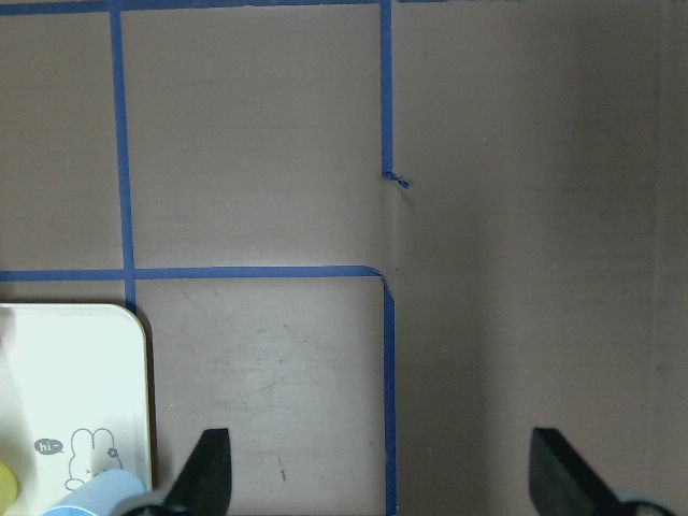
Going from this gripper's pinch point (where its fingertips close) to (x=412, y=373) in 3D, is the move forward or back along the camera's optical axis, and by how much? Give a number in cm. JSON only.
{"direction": "forward", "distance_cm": 30.2}

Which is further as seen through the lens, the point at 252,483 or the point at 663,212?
the point at 252,483

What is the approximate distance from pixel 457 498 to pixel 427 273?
0.216 meters

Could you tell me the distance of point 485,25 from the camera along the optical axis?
0.433 m

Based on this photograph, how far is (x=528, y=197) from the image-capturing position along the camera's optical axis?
444mm

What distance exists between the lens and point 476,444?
46.6 centimetres

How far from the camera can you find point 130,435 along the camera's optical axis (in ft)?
1.562

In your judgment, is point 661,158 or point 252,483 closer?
point 661,158

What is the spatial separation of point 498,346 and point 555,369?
0.184ft

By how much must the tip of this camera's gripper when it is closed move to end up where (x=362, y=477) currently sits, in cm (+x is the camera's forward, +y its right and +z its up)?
(31.2, 0.3, -14.9)

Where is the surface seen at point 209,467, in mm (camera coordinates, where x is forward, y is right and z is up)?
(124, -34, -51)

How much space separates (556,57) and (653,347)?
274 millimetres

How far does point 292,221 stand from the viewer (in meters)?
0.454

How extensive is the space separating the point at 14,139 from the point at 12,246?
99mm

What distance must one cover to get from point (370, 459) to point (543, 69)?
1.268ft

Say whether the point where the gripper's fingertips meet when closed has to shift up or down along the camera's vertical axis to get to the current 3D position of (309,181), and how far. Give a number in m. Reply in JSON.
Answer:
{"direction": "up", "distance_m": 0.129}

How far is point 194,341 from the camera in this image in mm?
467

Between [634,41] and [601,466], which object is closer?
[634,41]

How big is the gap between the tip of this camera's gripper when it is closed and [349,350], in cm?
30.3

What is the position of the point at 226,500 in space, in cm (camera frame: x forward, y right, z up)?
(14.0, -3.4, -6.8)

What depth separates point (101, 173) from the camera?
0.456 m

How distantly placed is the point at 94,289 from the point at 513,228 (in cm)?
39.0

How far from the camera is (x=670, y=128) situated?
17.12 inches

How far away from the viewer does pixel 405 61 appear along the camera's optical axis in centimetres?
43.7

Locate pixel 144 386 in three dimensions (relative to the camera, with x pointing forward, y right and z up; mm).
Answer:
(465, -188, -118)
